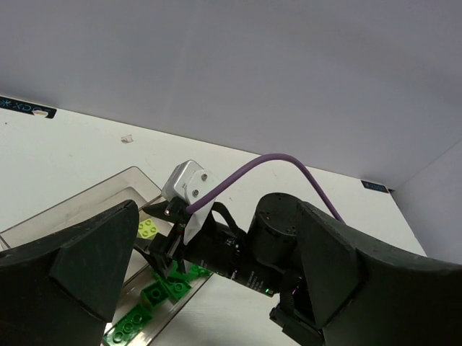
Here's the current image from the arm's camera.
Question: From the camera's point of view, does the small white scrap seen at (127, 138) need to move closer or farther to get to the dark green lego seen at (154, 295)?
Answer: closer

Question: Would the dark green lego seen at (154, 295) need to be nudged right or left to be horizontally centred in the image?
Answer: right

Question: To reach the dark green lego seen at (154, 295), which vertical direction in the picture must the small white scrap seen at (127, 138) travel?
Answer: down

